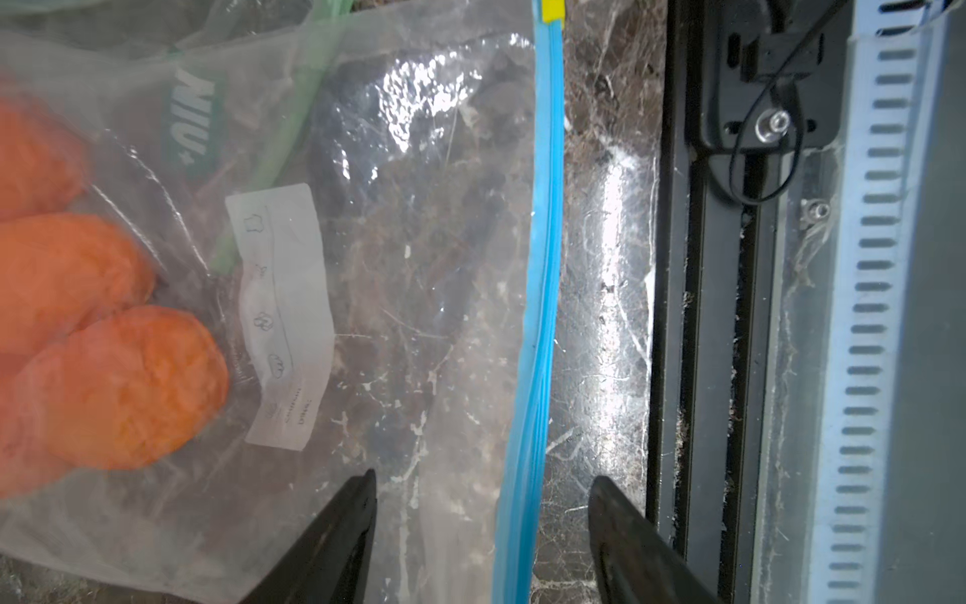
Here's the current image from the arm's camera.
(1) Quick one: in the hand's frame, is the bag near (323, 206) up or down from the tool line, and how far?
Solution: up: 4.5 centimeters
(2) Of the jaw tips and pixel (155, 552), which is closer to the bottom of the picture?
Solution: pixel (155, 552)
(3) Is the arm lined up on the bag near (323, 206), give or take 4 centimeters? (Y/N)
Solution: N
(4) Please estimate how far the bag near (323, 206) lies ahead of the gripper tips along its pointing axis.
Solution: 13.8 centimeters
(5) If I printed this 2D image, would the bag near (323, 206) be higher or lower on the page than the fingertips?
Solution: higher
